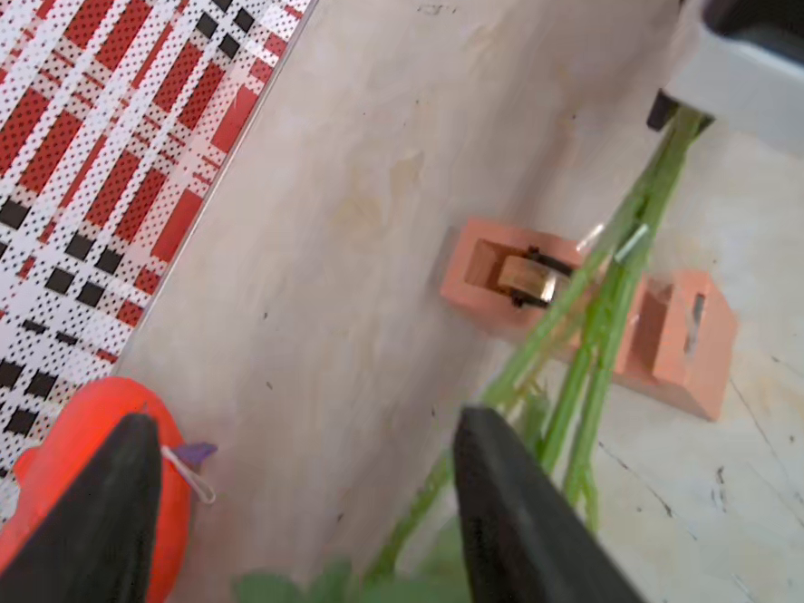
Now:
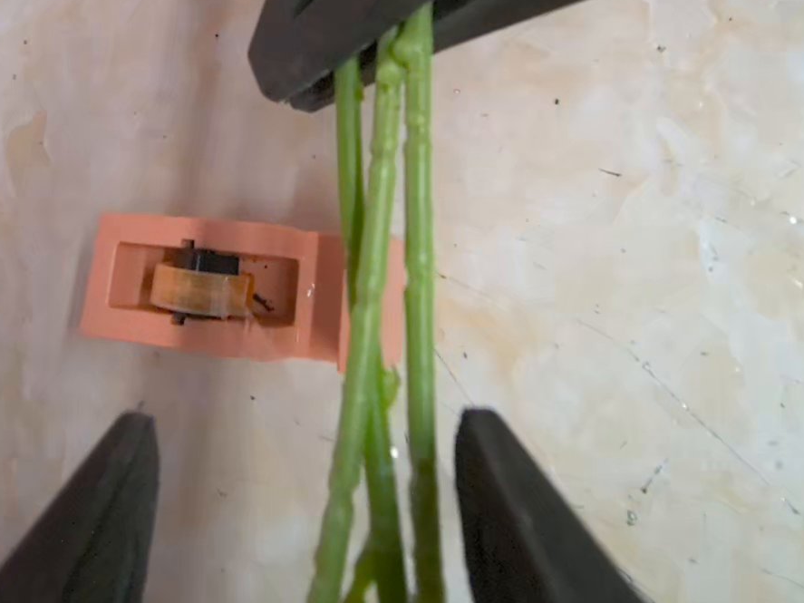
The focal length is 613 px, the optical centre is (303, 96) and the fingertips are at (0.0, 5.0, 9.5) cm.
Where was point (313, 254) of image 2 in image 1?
[638, 288]
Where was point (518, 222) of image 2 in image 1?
out of view
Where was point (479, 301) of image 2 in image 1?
out of view
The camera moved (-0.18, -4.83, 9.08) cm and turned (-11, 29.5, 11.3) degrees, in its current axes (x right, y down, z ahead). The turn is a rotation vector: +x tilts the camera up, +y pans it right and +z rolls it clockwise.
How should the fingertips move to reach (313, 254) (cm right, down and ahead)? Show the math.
Match in image 1: (638, 288)
Lens distortion: small
Without the rotation = (638, 288) rotated by (11, -29.5, -11.3) degrees = (305, 118)
Disparity in y = 118 - 254 = -136 px
Pixels from centre = 118 - 96 = 22 px
Depth = (focal length * move down - pixels from centre * move ahead) / disparity = (613 * (-4.83) - 22 * 9.08) / (-136) = (-2960.79 - 199.76) / (-136) = -3160.55 / (-136) = 23.2 cm
Right of the camera: about 0.4 cm
Down from the camera: about 5.6 cm
From the fingertips = (right, down, depth) - fingertips = (0.4, 5.6, 23.2) - (0.0, 5.0, 9.5) = (0.4, 0.6, 13.7) cm
Between the fingers? no
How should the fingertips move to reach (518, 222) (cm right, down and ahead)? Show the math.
Match in image 1: out of view, so can't triangulate
Depth: about 24.3 cm
Right of the camera: about 8.5 cm
Down from the camera: about 4.7 cm
From the fingertips = (right, down, depth) - fingertips = (8.5, 4.7, 24.3) - (0.0, 5.0, 9.5) = (8.5, -0.3, 14.8) cm
Between the fingers? no
